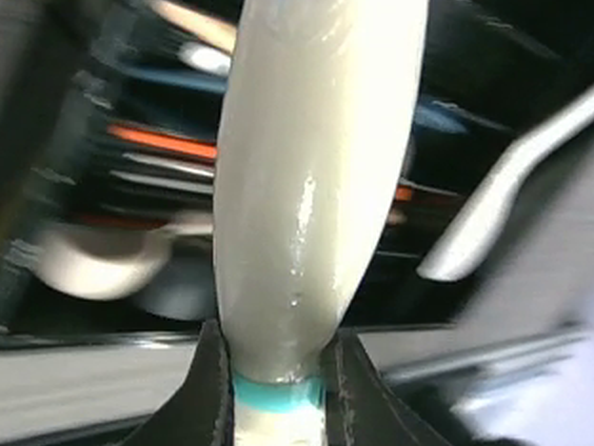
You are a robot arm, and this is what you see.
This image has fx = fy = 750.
nearer to lens (the surface at x=488, y=189 / the surface at x=299, y=81) ... surface at x=299, y=81
estimated depth of the surface at x=370, y=100 (m) ... 0.094
3D dist the surface at x=370, y=100 to the surface at x=316, y=130 (m) ... 0.008
the surface at x=275, y=67 depth (from camera) (m) ... 0.092
the surface at x=450, y=260 to the surface at x=275, y=67 dist (m) ... 0.372
the surface at x=450, y=260 depth (m) ... 0.450
